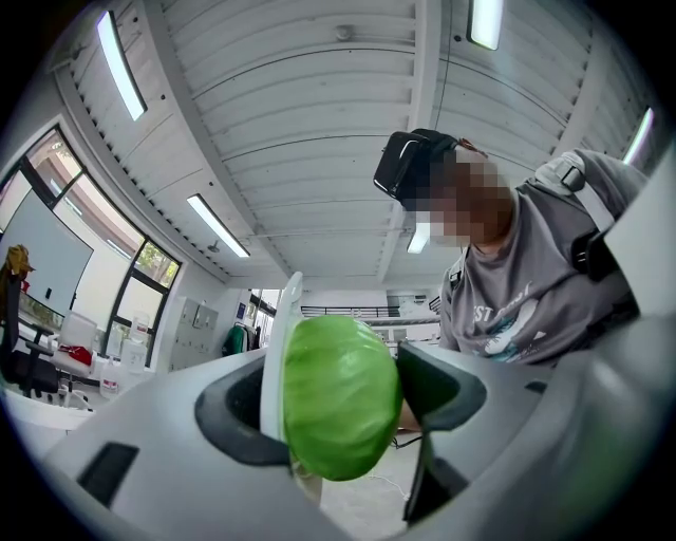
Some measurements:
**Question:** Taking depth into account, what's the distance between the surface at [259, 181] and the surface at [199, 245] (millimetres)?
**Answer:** 2288

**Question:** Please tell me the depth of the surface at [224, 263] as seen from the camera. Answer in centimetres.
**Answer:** 325.0

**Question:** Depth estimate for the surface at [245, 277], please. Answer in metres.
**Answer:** 3.779

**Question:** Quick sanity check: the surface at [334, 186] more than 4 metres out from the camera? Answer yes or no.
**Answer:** no

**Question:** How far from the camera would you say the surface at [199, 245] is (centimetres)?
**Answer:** 263.5

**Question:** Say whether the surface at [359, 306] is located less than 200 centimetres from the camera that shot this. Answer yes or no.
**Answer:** no

